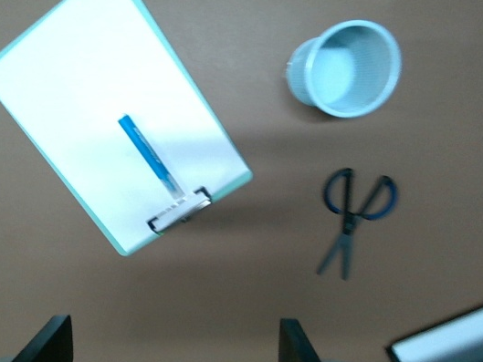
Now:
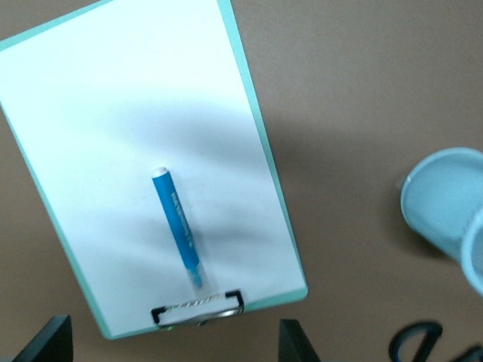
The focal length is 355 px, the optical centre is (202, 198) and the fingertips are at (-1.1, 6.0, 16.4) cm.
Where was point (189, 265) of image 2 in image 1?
[161, 176]
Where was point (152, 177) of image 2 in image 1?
[117, 120]
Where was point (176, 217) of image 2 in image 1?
[142, 144]
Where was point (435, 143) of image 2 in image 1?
[301, 36]
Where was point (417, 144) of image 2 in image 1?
[289, 43]
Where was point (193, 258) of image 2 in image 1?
[162, 170]
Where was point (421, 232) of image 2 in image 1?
[311, 102]
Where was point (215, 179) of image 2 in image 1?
[160, 110]
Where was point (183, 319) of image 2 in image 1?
[171, 221]
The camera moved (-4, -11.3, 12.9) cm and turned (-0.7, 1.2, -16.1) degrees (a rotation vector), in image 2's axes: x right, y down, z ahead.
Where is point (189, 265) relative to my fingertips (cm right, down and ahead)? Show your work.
Match in image 1: (161, 176)
Lens distortion: small
Corrected for the turn = (161, 176) rotated by (0.7, -1.2, 16.1) degrees = (162, 160)
Disparity in y = 160 - 265 = -105 px
Pixels from centre = 160 - 198 = -38 px
Depth = (focal length * move down - pixels from centre * move ahead) / disparity = (355 * (-11.3) - (-38) * 12.9) / (-105) = (-4011.5 - (-490.2)) / (-105) = -3521.3 / (-105) = 33.5 cm
Right of the camera = (x - centre x) * depth / focal length = (189 - 202) * 33.5 / 355 = -1.2 cm
Down from the camera = (y - centre y) * depth / focal length = (265 - 198) * 33.5 / 355 = 6.3 cm
From the fingertips = (right, down, depth) - fingertips = (-1.2, 6.3, 33.5) - (-1.1, 6.0, 16.4) = (-0.1, 0.3, 17.1) cm
Between the fingers? no
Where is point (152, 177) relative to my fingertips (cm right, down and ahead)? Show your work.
Match in image 1: (117, 120)
Lens distortion: small
Corrected for the turn = (117, 120) rotated by (0.7, -1.2, 16.1) degrees = (135, 93)
Disparity in y = 93 - 177 = -84 px
Pixels from centre = 93 - 198 = -105 px
Depth = (focal length * move down - pixels from centre * move ahead) / disparity = (355 * (-11.3) - (-105) * 12.9) / (-84) = (-4011.5 - (-1354.5)) / (-84) = -2657 / (-84) = 31.6 cm
Right of the camera = (x - centre x) * depth / focal length = (152 - 202) * 31.6 / 355 = -4.5 cm
Down from the camera = (y - centre y) * depth / focal length = (177 - 198) * 31.6 / 355 = -1.9 cm
From the fingertips = (right, down, depth) - fingertips = (-4.5, -1.9, 31.6) - (-1.1, 6.0, 16.4) = (-3.4, -7.9, 15.2) cm
Between the fingers? no
